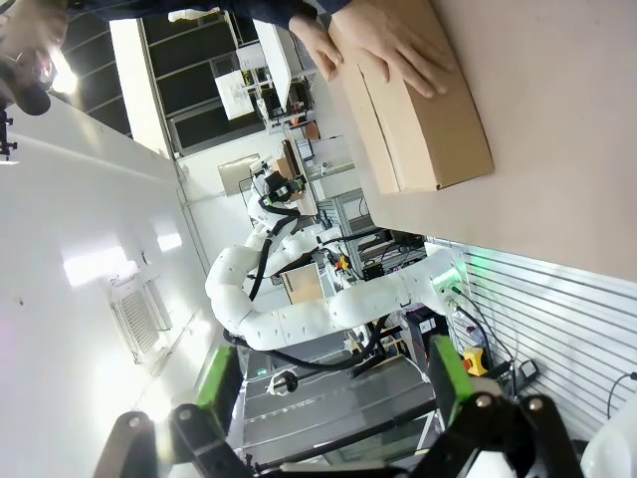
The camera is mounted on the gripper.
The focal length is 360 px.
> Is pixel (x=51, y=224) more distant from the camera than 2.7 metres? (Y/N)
N
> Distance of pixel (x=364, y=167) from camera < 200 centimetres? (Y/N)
Y
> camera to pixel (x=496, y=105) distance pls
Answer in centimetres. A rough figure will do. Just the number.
41
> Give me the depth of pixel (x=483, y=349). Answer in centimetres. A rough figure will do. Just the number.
93
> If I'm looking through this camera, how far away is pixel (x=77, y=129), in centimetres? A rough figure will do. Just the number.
248
